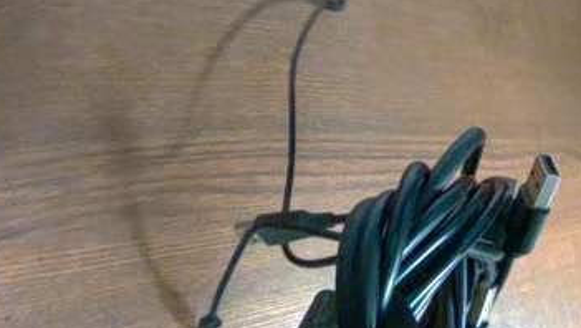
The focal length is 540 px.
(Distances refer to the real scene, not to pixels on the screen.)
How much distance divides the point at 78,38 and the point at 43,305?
0.128 meters

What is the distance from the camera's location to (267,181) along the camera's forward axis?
0.328 m

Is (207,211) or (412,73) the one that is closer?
(207,211)

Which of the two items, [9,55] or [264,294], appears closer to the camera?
[9,55]

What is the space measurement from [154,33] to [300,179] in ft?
0.393

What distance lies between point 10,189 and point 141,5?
0.379 feet

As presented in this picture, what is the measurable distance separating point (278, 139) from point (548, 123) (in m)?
0.318

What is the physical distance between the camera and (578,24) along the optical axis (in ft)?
1.919

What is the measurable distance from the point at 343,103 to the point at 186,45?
4.44 inches

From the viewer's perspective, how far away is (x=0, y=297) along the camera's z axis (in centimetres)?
25.2

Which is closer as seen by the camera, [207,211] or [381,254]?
[381,254]

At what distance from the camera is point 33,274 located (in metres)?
0.259

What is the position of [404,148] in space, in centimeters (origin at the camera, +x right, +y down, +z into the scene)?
(8.6, -1.2, 39.5)

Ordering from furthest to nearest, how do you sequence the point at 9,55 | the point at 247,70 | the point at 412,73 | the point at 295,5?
the point at 412,73, the point at 295,5, the point at 247,70, the point at 9,55

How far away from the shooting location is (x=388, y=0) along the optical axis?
41.2cm

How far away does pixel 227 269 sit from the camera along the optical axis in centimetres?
30.6

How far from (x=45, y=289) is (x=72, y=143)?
67mm

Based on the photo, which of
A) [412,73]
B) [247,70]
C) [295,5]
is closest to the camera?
[247,70]

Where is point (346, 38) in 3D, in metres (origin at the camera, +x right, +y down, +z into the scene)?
(0.041, -0.090, 0.383)

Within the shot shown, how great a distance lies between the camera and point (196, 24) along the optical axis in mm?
322

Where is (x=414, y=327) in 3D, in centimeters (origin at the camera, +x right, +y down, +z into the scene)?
(1.9, 2.4, 7.9)

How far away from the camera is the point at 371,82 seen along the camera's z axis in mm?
388

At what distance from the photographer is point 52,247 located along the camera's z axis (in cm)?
26.5
